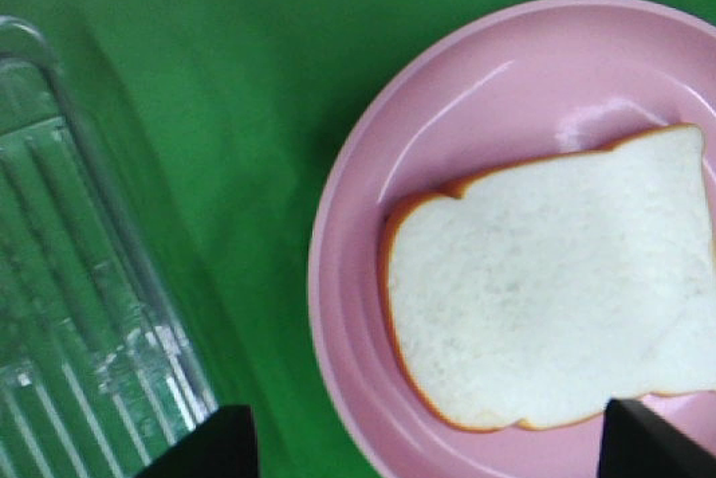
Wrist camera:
1. in the cam frame, jaws up or down toward the round pink plate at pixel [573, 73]
up
2. How far is it, along the gripper's heading, from the fingertips to the bread slice at pixel [550, 283]?
12.4 centimeters
3. How deep is the round pink plate relative to the fingertips, in the gripper's pointing direction?
16.2 centimeters
4. For the bread slice at pixel [550, 283], what's the left/right correction for the gripper?
right: 4.7 centimeters
5. From the wrist camera, does the round pink plate show up left or right of the gripper?
right
